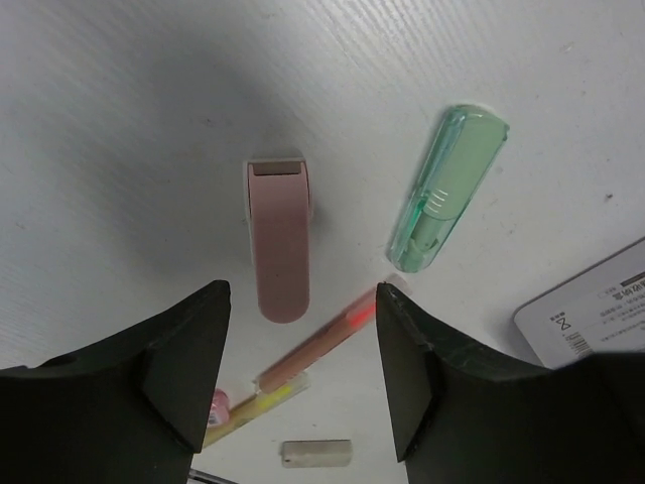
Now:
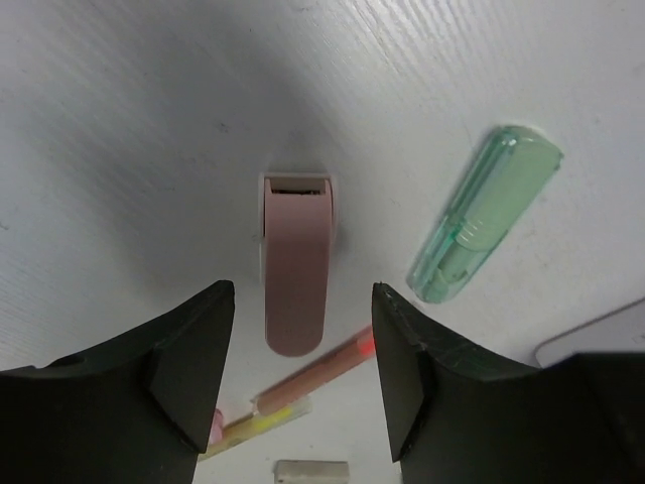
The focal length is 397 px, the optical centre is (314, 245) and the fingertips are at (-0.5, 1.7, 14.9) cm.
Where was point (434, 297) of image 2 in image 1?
[412, 267]
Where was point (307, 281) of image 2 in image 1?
[291, 252]
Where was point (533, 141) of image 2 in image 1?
[482, 117]
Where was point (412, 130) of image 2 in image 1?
[375, 114]
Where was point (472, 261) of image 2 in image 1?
[441, 230]
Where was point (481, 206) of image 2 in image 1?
[442, 178]
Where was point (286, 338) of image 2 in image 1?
[277, 305]
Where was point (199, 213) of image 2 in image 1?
[192, 200]
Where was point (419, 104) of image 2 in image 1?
[379, 91]
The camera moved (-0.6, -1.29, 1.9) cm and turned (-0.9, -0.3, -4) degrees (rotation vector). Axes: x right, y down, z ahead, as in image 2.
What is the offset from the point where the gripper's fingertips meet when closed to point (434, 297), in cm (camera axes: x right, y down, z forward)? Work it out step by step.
In image 1: (412, 267)
Lens distortion: small
With the camera's turn undone = (412, 267) rotated by (0.9, 0.3, 4) degrees = (413, 268)
Shift in y = 268 - 297 = -29 px
Pixels from centre = 268 - 245 = 23 px
Depth = (focal length * move down - pixels from centre * move ahead) / shift = (397 * (-1.29) - 23 * 1.9) / (-29) = (-512.13 - 43.7) / (-29) = -555.83 / (-29) = 19.2 cm
Right of the camera = (x - centre x) * depth / focal length = (434 - 314) * 19.2 / 397 = 5.8 cm
Down from the camera = (y - centre y) * depth / focal length = (297 - 245) * 19.2 / 397 = 2.5 cm
Offset = (right, down, depth) - fingertips = (5.8, 2.5, 19.2) - (-0.5, 1.7, 14.9) = (6.3, 0.8, 4.3) cm
If I closed now, would that point be between the fingertips? no
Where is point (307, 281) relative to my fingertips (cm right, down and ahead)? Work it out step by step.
In image 1: (291, 252)
Lens distortion: small
With the camera's turn undone = (291, 252) rotated by (0.9, 0.3, 4) degrees = (293, 244)
Shift in y = 244 - 281 = -37 px
Pixels from centre = 244 - 245 = -1 px
Depth = (focal length * move down - pixels from centre * move ahead) / shift = (397 * (-1.29) - (-1) * 1.9) / (-37) = (-512.13 - (-1.9)) / (-37) = -510.23 / (-37) = 13.8 cm
Right of the camera = (x - centre x) * depth / focal length = (307 - 314) * 13.8 / 397 = -0.2 cm
Down from the camera = (y - centre y) * depth / focal length = (281 - 245) * 13.8 / 397 = 1.3 cm
Offset = (right, down, depth) - fingertips = (-0.2, 1.3, 13.8) - (-0.5, 1.7, 14.9) = (0.3, -0.4, -1.1) cm
If I closed now, would that point be between the fingertips? maybe
